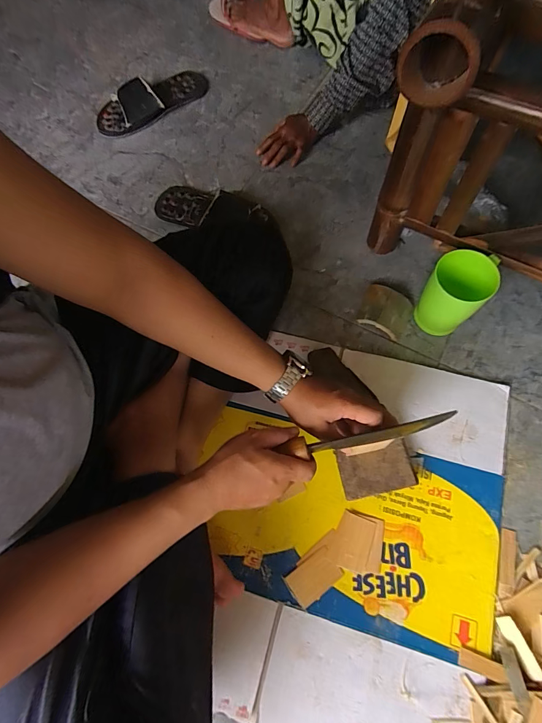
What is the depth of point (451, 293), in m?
0.54
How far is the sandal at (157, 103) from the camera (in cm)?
84.6
